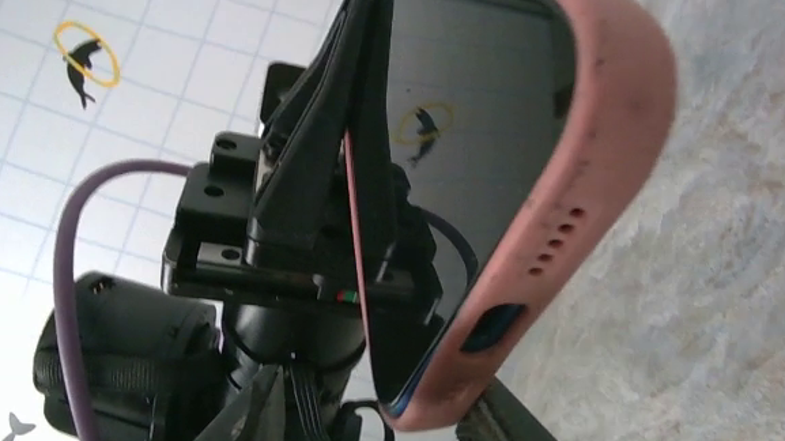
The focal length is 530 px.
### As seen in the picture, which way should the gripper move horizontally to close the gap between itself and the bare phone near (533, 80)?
right

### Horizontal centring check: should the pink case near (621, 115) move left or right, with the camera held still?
left

